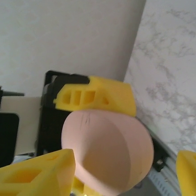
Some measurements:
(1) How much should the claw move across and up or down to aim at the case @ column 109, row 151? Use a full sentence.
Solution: Lining up the fingers on the case @ column 109, row 151 means moving them 0.8 centimetres left and 0.6 centimetres up.
